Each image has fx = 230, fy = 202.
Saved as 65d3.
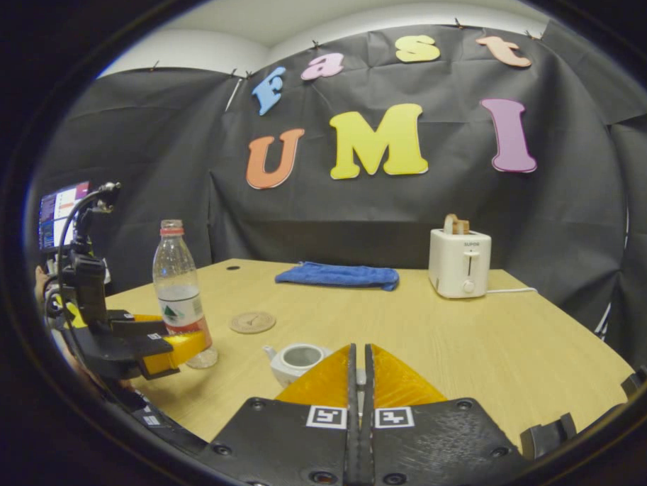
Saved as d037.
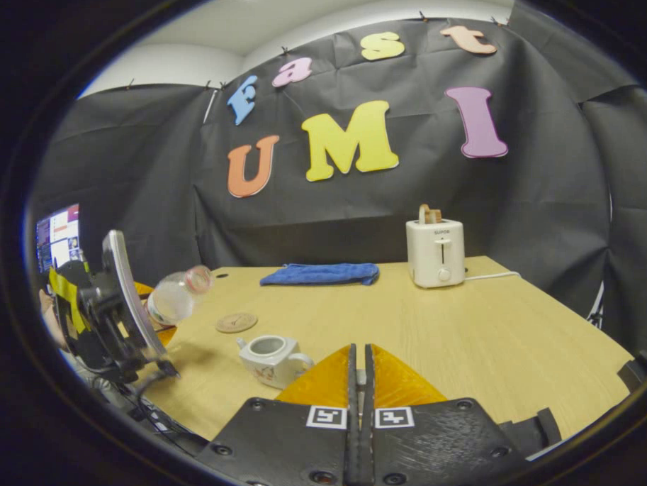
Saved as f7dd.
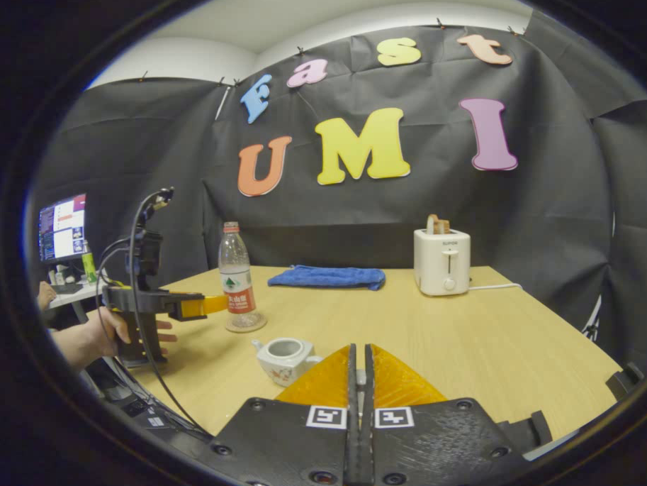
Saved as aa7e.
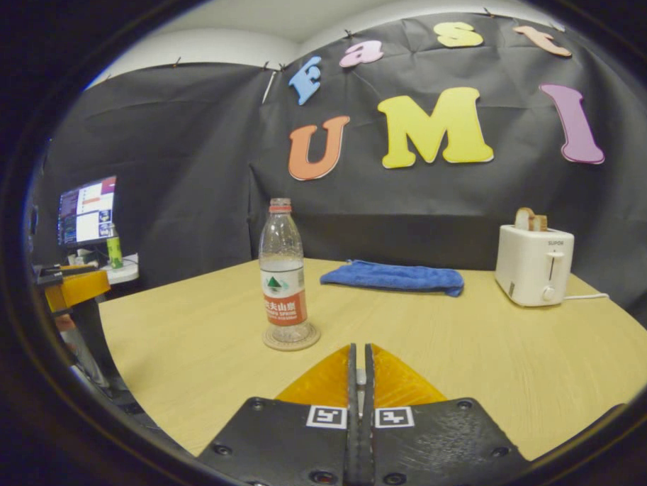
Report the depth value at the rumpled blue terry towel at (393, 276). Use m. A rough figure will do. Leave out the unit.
0.51

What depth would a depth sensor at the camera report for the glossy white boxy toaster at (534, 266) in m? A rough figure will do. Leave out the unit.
0.26

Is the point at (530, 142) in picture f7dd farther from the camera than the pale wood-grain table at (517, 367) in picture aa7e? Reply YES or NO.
YES

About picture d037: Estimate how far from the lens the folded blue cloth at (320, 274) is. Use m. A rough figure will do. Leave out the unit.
0.64

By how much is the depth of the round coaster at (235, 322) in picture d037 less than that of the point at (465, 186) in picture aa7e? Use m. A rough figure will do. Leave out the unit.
0.11

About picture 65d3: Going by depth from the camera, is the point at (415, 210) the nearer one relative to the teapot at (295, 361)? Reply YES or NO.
NO

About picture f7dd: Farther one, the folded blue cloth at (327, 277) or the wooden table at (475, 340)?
folded blue cloth

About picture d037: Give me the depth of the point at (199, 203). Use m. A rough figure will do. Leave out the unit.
1.16

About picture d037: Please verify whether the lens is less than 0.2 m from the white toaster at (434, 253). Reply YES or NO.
NO

